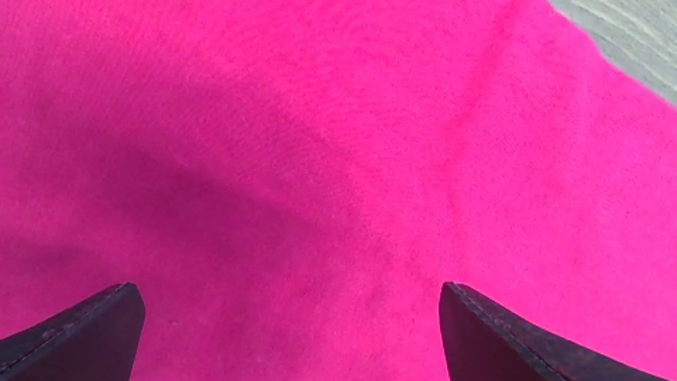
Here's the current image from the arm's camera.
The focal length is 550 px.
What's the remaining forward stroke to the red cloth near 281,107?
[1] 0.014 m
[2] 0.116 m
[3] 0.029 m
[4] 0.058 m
[4]
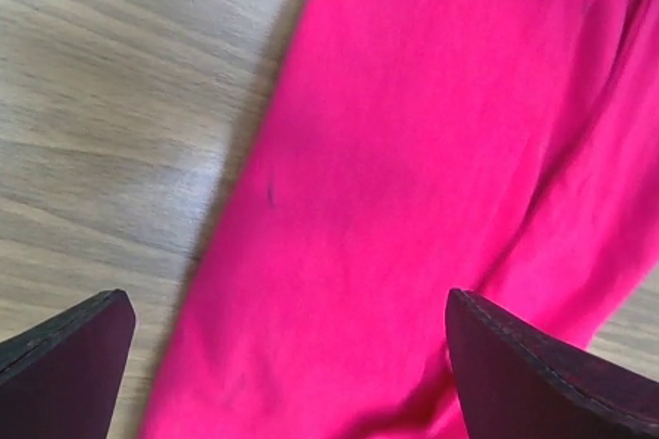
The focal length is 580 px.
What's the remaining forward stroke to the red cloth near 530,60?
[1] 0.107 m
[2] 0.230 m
[1]
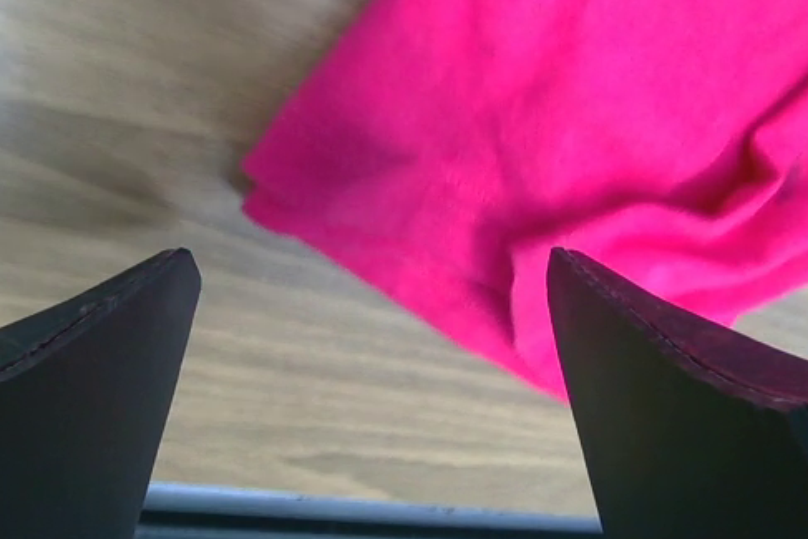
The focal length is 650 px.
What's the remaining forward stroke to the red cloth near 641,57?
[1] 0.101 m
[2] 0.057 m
[2]
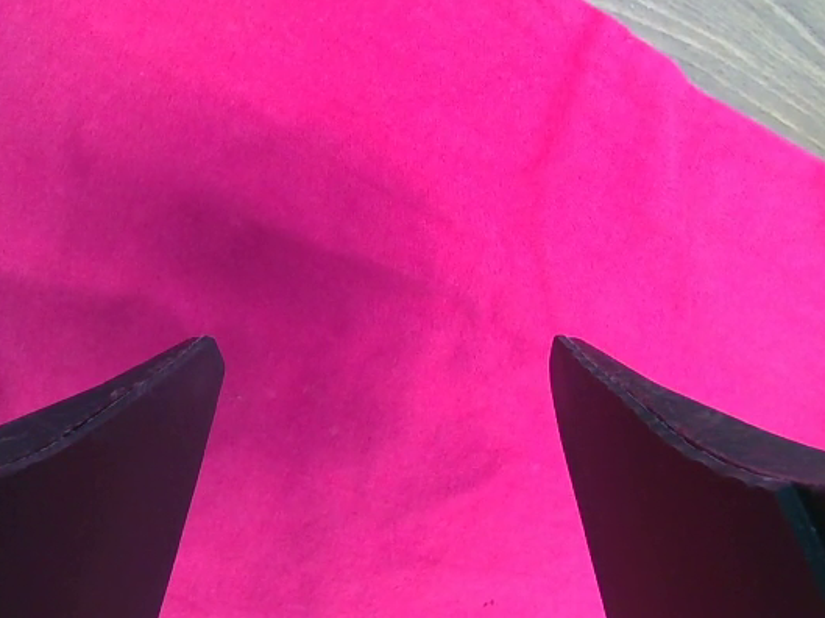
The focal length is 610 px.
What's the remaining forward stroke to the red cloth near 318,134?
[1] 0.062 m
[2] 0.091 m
[1]
